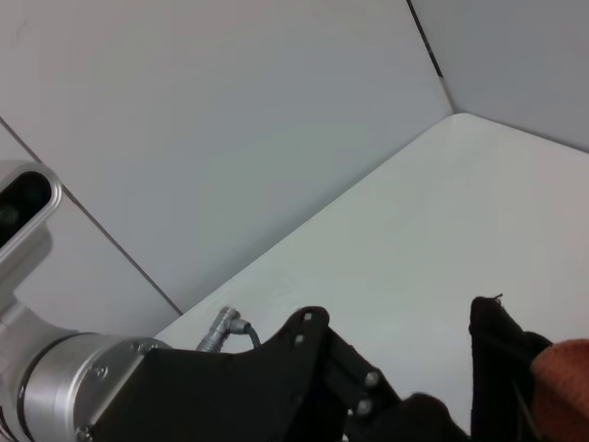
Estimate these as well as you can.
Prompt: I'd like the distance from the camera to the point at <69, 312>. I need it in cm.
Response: Roughly 70.9 cm.

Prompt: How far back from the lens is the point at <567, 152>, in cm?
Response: Depth: 60.5 cm.

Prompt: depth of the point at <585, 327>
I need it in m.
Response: It's 0.445 m away.

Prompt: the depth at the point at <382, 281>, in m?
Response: Close to 0.600 m.

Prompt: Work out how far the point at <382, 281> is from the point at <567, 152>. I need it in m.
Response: Around 0.220 m, point to point.

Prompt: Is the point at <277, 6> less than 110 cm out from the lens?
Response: yes

